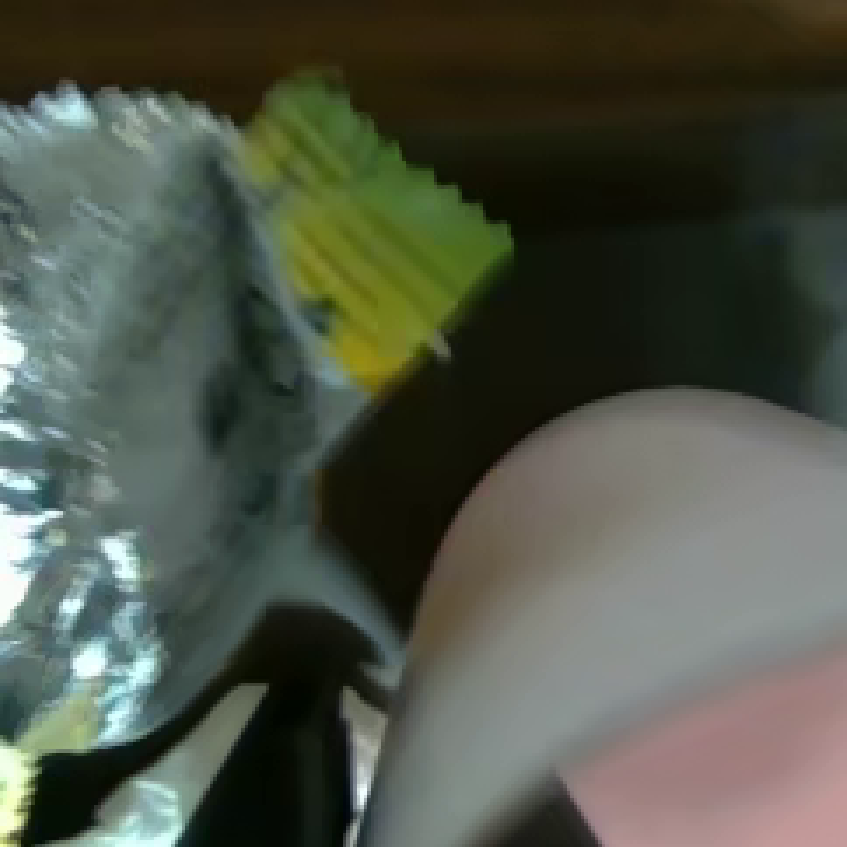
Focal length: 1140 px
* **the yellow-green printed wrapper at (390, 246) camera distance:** 7 cm
